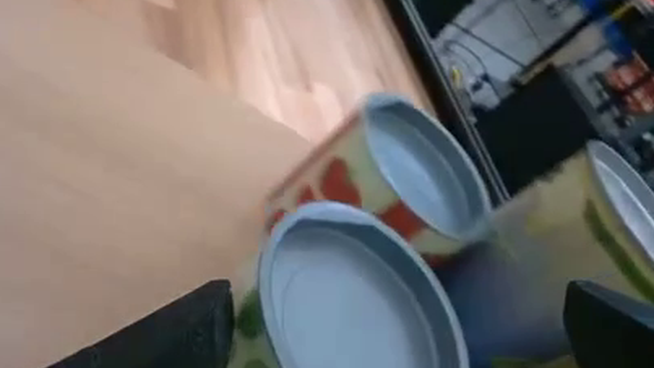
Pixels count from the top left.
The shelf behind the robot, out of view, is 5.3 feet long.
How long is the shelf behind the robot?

The shelf behind the robot is 5.3 feet long.

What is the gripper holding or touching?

The gripper doesn't clearly hold anything, though a round container sits between its fingers.

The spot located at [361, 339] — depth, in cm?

Approximately 12.4 cm.

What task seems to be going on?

The gripper seems to be reaching for one of the round containers, perhaps to pick it up.

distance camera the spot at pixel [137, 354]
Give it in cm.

The depth is 7.1 cm.

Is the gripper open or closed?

It is open.

